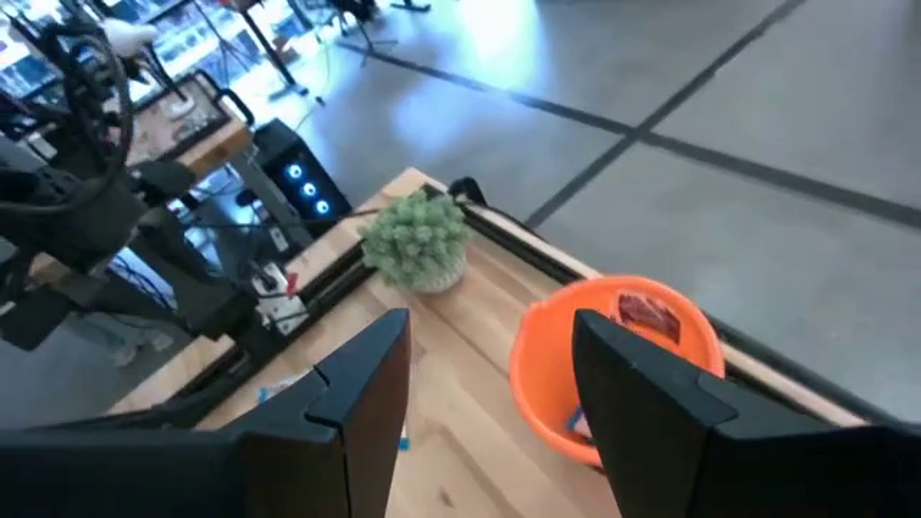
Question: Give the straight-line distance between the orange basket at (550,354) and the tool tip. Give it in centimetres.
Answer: roughly 35.6 cm

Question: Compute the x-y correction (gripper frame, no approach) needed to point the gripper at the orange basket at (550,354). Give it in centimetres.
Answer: right by 7.7 cm / down by 19.0 cm

